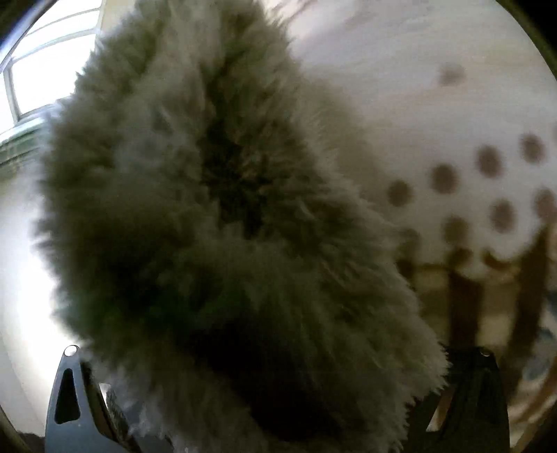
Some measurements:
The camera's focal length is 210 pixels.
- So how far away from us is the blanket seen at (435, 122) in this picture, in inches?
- 2.0 in
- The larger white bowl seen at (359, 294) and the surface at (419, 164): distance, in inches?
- This photo doesn't show any larger white bowl.
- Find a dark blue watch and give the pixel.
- No dark blue watch in view, so I can't say.
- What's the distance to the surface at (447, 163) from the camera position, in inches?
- 2.0 in
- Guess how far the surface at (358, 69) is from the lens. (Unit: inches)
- 2.5 in
